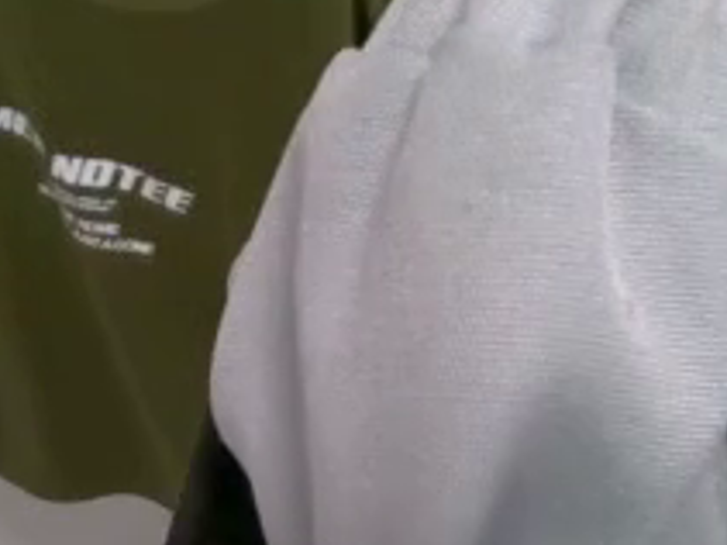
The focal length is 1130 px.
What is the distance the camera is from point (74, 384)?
78.7 centimetres

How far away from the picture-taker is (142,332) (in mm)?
726

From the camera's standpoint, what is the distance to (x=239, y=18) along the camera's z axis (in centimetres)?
56.8

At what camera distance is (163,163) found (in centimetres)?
62.9

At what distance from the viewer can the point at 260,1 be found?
0.560 meters

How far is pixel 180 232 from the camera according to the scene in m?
0.661

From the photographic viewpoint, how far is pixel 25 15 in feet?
1.907
